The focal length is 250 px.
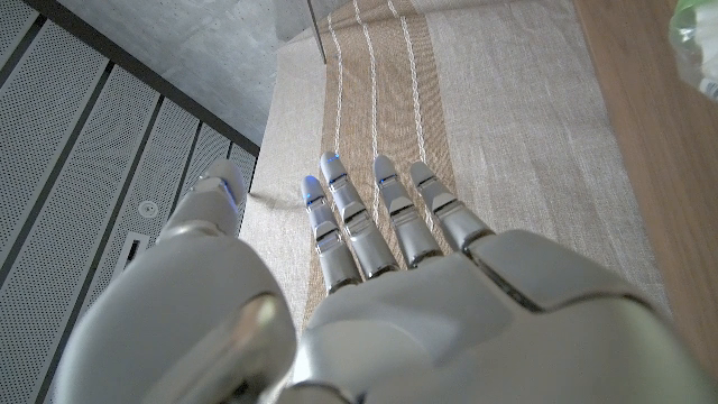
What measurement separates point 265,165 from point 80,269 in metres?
0.827

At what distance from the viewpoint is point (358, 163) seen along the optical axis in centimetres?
61.0

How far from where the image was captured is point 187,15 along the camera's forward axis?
957mm

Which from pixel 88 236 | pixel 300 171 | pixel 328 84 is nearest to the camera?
pixel 300 171

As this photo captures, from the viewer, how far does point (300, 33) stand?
3.190ft

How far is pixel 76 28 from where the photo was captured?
99.5 cm

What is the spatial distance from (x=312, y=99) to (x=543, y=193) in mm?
645

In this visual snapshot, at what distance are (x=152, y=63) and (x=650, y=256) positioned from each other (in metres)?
1.721

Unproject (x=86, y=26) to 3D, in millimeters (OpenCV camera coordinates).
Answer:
(-1086, -681, 1022)

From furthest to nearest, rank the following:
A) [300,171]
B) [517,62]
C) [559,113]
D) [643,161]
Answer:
[300,171] → [517,62] → [559,113] → [643,161]

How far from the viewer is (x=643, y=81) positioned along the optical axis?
0.314 meters

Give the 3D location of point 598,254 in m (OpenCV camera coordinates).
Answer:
(0.347, 0.060, 0.354)

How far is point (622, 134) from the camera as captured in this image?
0.371m

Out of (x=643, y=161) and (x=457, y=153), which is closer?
(x=643, y=161)

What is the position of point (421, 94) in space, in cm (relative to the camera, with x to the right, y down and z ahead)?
(15.9, -24.4, 58.7)

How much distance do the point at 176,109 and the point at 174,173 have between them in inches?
12.28

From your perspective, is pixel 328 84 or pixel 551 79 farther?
pixel 328 84

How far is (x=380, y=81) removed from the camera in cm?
66.5

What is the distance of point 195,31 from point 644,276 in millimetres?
1437

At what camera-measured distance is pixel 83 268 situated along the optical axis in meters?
0.939

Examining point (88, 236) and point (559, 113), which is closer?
point (559, 113)

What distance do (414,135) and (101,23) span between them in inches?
53.33

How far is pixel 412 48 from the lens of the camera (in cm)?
64.0
